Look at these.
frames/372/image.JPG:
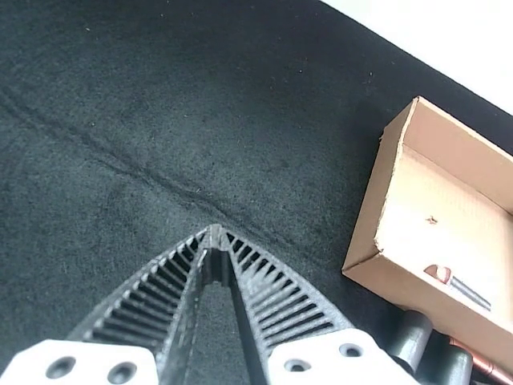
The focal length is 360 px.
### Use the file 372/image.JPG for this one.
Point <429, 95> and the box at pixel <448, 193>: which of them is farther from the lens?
Point <429, 95>

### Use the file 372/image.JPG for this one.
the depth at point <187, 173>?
About 0.220 m

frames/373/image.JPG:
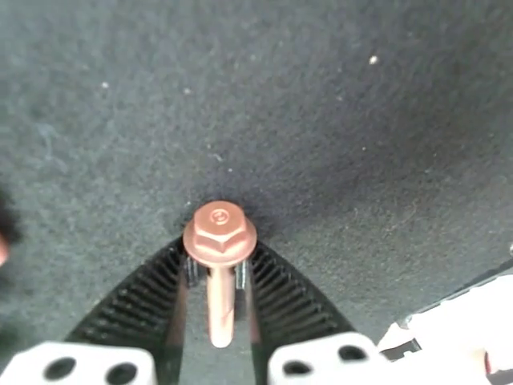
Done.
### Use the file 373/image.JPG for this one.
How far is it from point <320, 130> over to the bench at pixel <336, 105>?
About 0.009 m

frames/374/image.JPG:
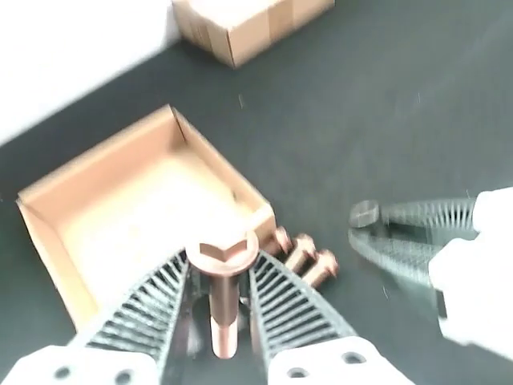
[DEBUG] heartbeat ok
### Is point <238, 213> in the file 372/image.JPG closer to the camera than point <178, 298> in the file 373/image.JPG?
No

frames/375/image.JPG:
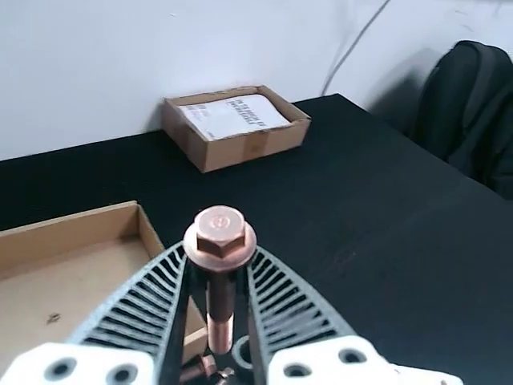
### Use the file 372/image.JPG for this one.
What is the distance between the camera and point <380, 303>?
About 0.224 m

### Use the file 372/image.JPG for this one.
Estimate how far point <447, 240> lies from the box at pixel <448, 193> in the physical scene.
About 0.046 m

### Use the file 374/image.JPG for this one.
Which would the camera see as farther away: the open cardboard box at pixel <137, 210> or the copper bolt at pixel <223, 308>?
The open cardboard box

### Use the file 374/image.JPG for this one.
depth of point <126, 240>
About 0.318 m

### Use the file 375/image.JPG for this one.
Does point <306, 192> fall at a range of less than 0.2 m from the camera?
No

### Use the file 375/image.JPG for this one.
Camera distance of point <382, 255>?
About 0.431 m

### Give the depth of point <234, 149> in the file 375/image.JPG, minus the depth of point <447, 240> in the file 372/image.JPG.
0.208 m

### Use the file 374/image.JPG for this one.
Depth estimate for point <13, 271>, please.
About 0.315 m

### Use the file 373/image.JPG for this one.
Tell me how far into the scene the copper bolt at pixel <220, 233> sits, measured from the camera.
About 0.108 m

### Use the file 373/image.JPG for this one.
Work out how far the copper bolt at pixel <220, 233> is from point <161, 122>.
About 0.036 m

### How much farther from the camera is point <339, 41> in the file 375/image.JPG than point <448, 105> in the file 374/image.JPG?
0.313 m

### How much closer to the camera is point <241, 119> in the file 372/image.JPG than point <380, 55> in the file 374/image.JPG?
0.162 m

